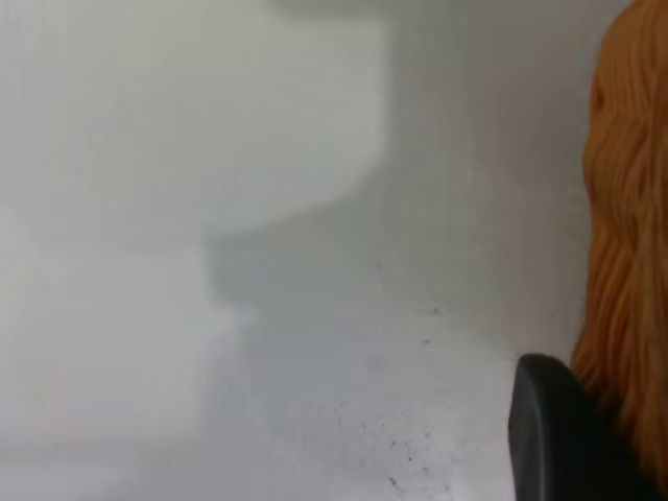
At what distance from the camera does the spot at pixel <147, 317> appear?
19.7 centimeters
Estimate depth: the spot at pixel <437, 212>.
18.4 centimeters
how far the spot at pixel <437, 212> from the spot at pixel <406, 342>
4.2 centimeters
